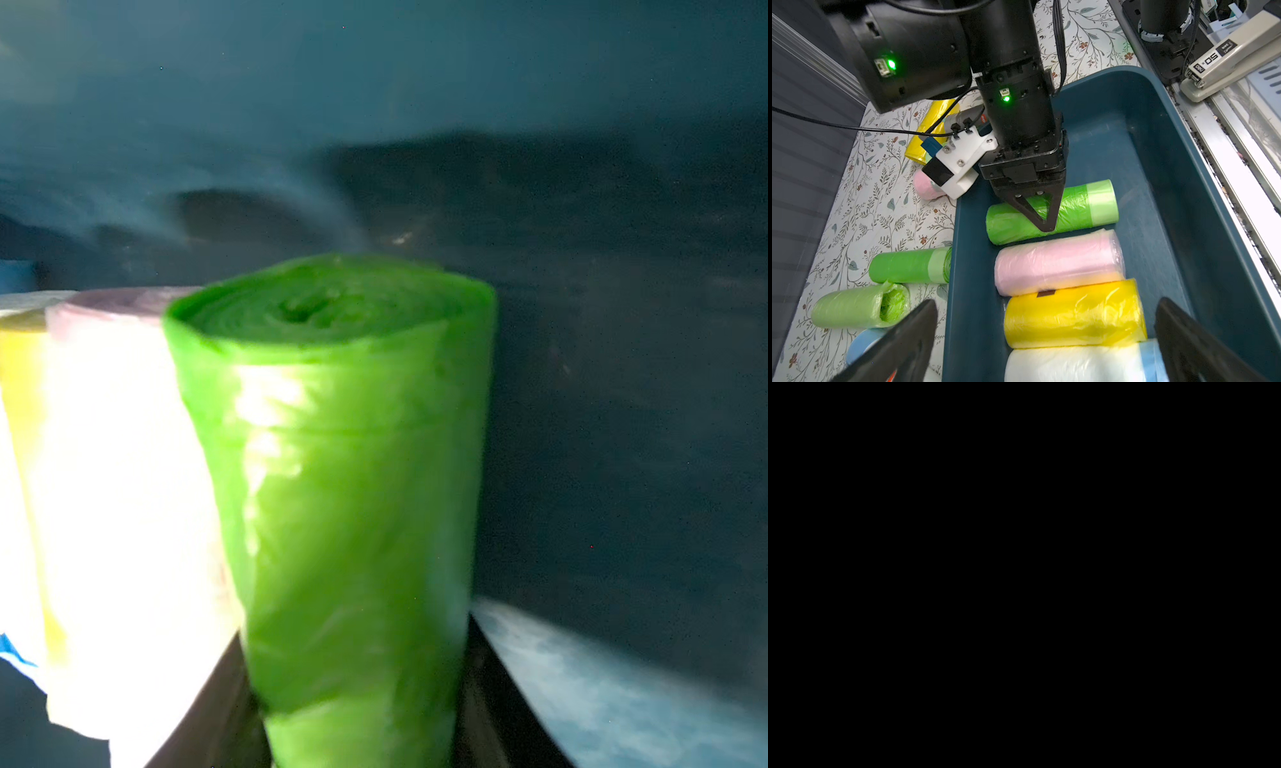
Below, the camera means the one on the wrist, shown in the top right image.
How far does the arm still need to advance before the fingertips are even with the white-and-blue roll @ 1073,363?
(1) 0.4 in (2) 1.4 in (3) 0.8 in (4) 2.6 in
2
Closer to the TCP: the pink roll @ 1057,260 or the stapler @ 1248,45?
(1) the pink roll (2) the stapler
1
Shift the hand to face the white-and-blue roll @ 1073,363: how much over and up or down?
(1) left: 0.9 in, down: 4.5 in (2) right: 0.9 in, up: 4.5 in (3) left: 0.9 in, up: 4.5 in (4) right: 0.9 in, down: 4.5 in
4
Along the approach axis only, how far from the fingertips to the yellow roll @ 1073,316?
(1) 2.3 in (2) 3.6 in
1
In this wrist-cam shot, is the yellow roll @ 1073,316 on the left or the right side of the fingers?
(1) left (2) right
2
